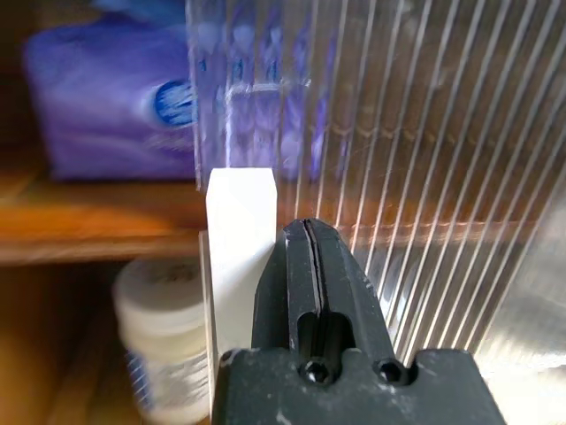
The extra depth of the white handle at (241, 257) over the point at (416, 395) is 4cm.
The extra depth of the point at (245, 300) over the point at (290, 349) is 4cm.
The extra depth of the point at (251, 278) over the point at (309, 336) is 3cm.
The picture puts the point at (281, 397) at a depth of 5cm.
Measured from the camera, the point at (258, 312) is 7cm away.
